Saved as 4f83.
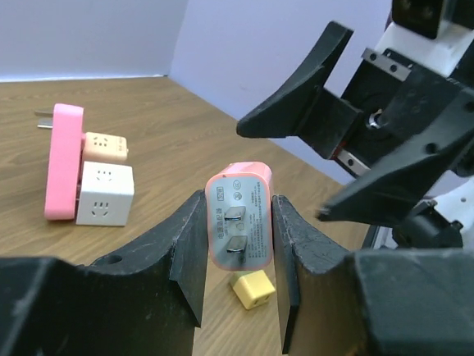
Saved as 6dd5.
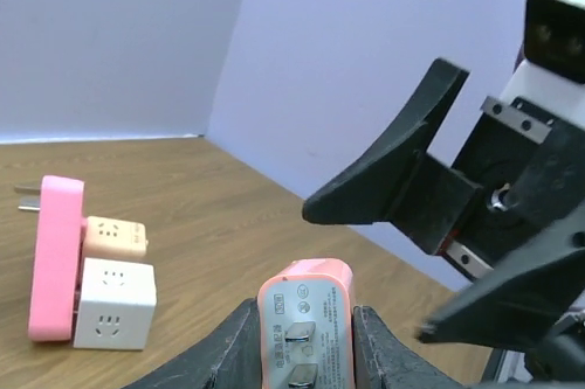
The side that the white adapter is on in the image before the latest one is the left.
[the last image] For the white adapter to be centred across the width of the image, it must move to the right.
